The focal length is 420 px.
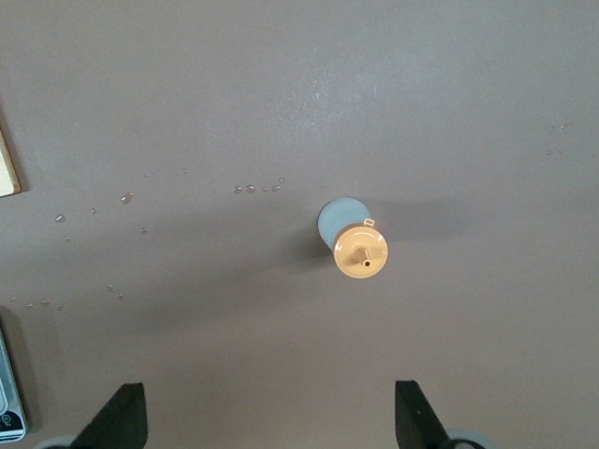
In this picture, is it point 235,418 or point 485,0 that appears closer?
point 485,0

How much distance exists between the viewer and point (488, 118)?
543mm

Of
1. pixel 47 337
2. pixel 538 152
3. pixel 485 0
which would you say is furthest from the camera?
pixel 47 337

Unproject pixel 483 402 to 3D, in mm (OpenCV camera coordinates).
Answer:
(274, 265, 619)

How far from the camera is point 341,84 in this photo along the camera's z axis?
1.761 ft

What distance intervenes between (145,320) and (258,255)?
189mm

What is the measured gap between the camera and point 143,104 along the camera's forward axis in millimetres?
542

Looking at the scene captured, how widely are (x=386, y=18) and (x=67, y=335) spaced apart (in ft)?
2.002

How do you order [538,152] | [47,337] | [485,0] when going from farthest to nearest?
[47,337] → [538,152] → [485,0]

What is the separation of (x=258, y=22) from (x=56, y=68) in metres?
0.262

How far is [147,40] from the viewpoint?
20.81 inches

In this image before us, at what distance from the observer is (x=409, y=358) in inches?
23.86

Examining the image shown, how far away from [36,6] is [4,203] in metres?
0.256

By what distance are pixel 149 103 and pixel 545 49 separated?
1.652 ft

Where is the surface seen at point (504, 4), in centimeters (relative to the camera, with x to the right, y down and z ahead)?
(25.1, -26.9, 51.8)

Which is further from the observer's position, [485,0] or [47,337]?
[47,337]

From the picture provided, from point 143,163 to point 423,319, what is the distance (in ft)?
1.438

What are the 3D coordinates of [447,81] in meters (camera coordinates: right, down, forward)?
(0.187, -0.181, 0.535)

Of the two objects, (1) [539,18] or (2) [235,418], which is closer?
(1) [539,18]

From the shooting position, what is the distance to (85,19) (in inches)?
20.65

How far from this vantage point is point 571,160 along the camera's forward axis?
552 mm

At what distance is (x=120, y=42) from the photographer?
0.529 metres

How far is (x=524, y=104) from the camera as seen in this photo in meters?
0.539
